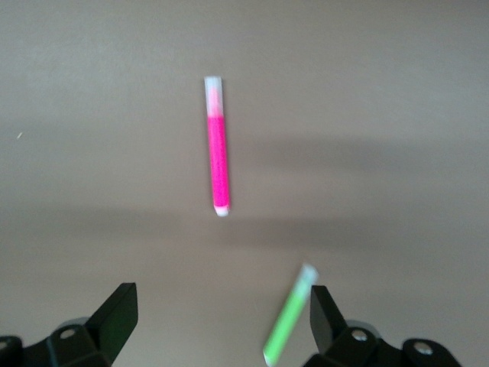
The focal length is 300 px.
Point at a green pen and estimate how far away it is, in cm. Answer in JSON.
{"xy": [296, 301], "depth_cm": 33.5}
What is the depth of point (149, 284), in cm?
33.0
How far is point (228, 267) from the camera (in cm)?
32.7
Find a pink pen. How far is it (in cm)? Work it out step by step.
Position in the image: (216, 130)
Edges: (212, 76), (222, 216)
Apparent size = √((222 - 212)² + (216 - 76)²) = 140 px
Physical size ≈ 13.6 cm
Depth = focal length · physical size / apparent size = 300 · 13.6 / 140 = 29.1 cm
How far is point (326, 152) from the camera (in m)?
0.297
